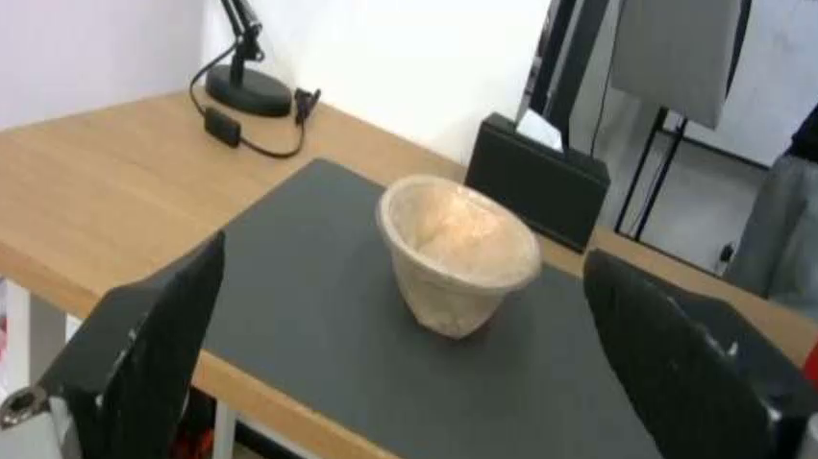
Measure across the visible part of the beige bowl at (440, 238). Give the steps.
Physical span: about 13.9 cm
Edges: (392, 184), (499, 303)
Span in the image = sqrt((499 - 392)^2 + (303 - 184)^2) = 160 px
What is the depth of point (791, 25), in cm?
213.5
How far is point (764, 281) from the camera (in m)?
1.26
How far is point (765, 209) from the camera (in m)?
1.25
